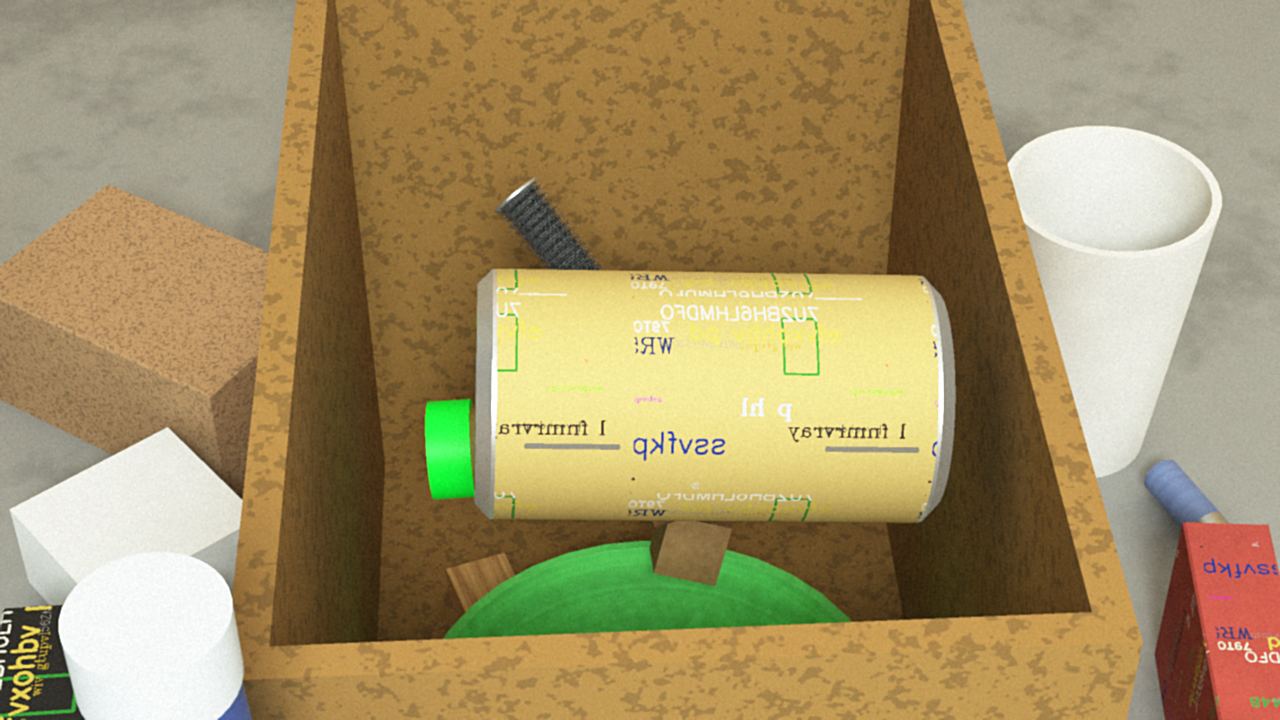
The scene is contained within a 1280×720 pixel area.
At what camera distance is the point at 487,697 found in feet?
1.672

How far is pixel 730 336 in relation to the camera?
590 mm

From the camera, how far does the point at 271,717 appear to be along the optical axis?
51.0cm

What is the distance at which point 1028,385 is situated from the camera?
0.576m

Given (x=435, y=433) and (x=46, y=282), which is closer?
(x=435, y=433)

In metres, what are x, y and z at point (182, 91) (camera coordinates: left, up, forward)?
(0.206, 0.121, 1.048)

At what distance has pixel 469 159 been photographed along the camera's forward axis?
773 mm

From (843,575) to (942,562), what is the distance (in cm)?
10.6

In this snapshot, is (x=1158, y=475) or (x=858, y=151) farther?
(x=1158, y=475)

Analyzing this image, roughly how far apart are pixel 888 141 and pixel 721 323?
205 mm

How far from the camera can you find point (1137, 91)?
1045 mm

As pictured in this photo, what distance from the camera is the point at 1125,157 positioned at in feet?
2.734

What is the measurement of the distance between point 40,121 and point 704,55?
0.402 m

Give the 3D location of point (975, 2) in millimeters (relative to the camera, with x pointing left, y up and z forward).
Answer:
(-159, 169, 1100)

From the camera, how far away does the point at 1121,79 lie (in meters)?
1.052

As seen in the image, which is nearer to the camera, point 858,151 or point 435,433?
point 435,433

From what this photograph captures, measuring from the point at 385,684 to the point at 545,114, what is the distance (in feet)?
0.981
